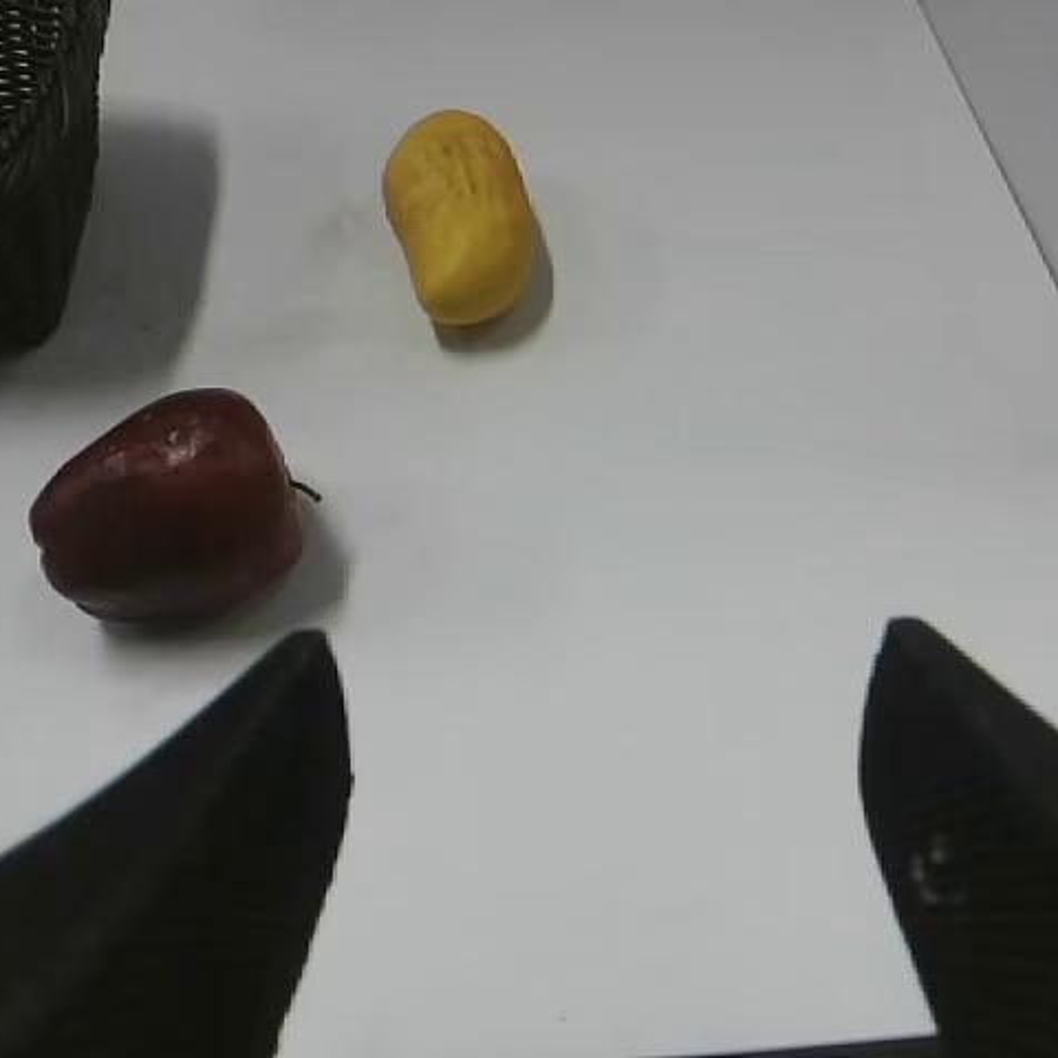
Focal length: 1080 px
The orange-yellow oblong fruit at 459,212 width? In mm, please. My estimate is 57mm.
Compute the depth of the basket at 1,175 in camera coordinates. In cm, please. 36.8cm.
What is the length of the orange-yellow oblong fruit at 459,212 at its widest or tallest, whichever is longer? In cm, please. 10.2cm or so.
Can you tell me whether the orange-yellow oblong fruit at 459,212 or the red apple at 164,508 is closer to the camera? That's the red apple.
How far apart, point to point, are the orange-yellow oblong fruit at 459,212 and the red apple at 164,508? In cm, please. That's roughly 17.6cm.
